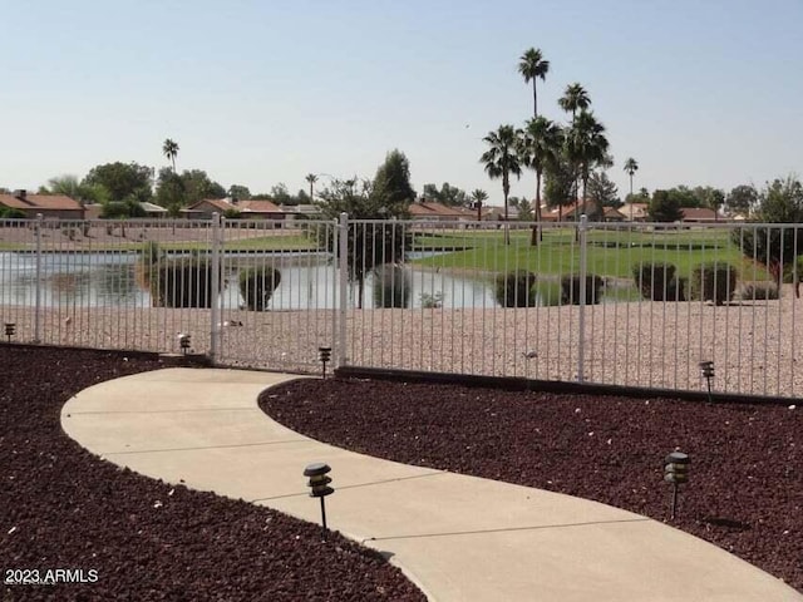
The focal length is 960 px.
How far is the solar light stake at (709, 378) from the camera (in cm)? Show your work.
Endpoints: (701, 361), (712, 401)
Real size ≈ 39.6 cm
Apparent size = √((712 - 701)² + (401 - 361)²) = 41 px
Distance = focal length · real size / apparent size = 960 · 39.6 / 41 = 927.2 cm
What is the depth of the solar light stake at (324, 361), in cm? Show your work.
Endpoints: (324, 346), (324, 379)
Real size ≈ 35.6 cm
Apparent size = 379 - 346 = 33 px
Distance = focal length · real size / apparent size = 960 · 35.6 / 33 = 1035.6 cm
